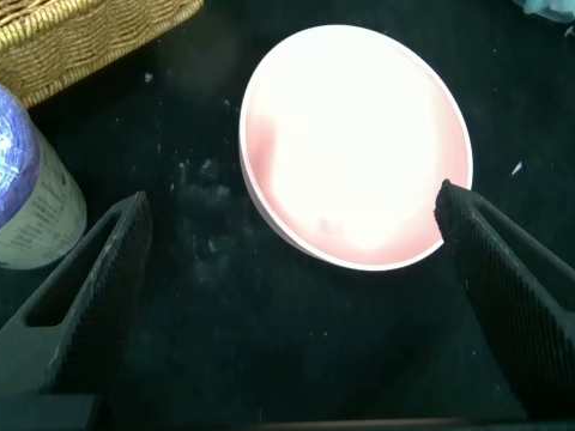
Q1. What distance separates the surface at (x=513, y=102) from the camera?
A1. 37.7 cm from the camera.

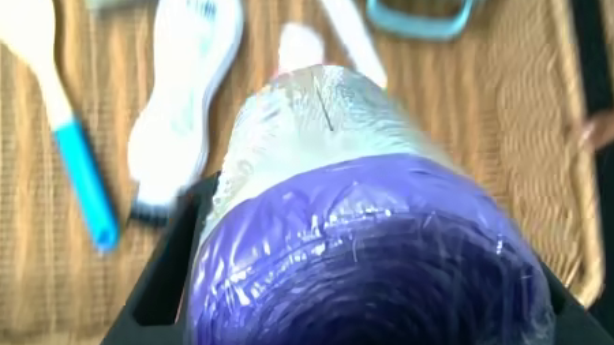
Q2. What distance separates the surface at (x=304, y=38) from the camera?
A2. 28.7 cm from the camera.

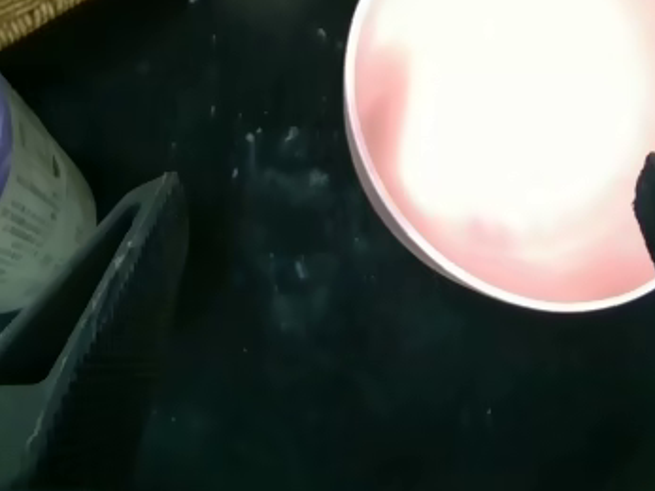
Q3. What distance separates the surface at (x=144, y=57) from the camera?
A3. 25.1 cm from the camera.

